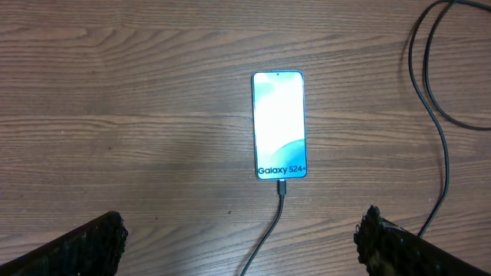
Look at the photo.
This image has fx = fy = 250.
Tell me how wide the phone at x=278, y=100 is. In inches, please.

2.9 inches

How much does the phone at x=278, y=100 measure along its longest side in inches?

6.1 inches

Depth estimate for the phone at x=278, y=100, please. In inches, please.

14.3 inches

